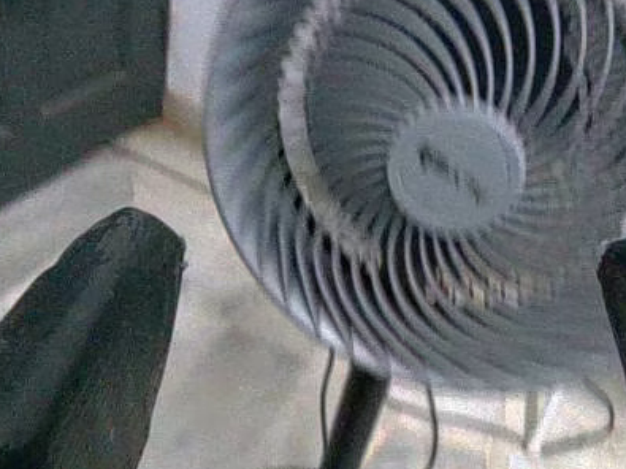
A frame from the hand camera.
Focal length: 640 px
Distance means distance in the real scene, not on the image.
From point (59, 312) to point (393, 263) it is 262 millimetres.
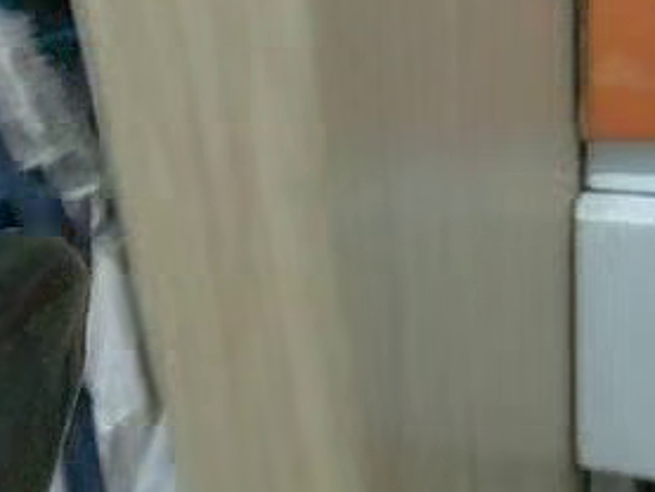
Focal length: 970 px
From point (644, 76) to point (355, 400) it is 297 millimetres.
